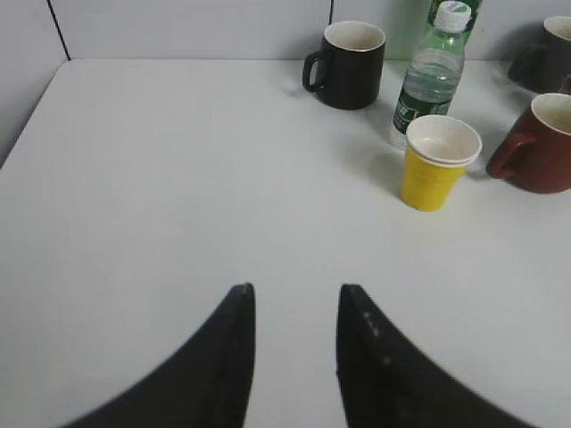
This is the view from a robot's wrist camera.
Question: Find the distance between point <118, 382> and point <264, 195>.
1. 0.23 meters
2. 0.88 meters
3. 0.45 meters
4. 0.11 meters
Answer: 1

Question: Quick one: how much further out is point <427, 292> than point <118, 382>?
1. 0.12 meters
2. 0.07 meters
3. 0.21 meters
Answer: 2

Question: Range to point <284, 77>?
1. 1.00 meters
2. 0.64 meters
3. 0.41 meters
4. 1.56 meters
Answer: 2

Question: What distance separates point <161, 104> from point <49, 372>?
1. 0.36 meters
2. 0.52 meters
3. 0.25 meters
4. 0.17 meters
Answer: 1

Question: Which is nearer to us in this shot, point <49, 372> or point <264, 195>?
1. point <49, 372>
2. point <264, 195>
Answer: 1

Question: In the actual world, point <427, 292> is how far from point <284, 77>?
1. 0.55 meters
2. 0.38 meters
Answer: 2

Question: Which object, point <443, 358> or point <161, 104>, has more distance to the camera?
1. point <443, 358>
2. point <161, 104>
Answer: 2

